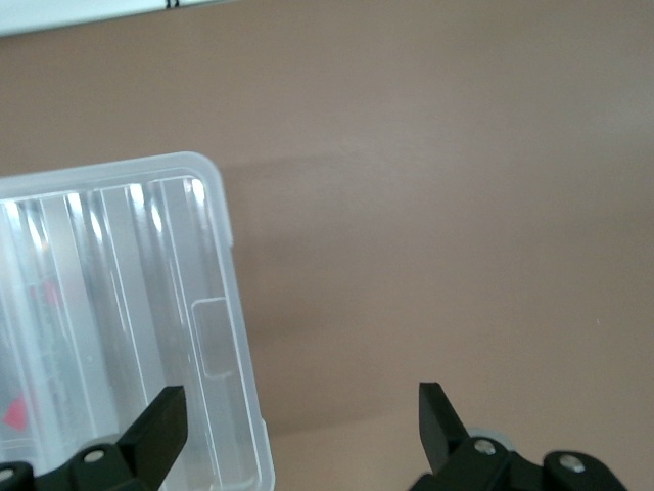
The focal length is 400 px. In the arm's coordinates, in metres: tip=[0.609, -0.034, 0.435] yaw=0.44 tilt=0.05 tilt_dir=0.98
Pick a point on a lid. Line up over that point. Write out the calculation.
Lid: at (121, 306)
Where the gripper would land: (306, 261)
Gap right in the picture: about -0.241 m
Gap up in the picture: about -0.044 m
Picture right, in the arm's axes = (cos(yaw), sin(yaw)) = (cos(0.44), sin(0.44)) = (0.905, 0.426)
Picture up, in the arm's axes = (-sin(yaw), cos(yaw)) = (-0.426, 0.905)
Move = gap right * picture right + gap up * picture up = -0.241 * (0.905, 0.426) + (-0.044) * (-0.426, 0.905) = (-0.199, -0.142) m
Goal = tip + move = (0.609, -0.034) + (-0.199, -0.142) = (0.410, -0.176) m
Distance to move = sqrt((-0.199)^2 + (-0.142)^2) = 0.244 m
Lined up before the move (within 0.02 m)? 0.244 >= 0.02, so no
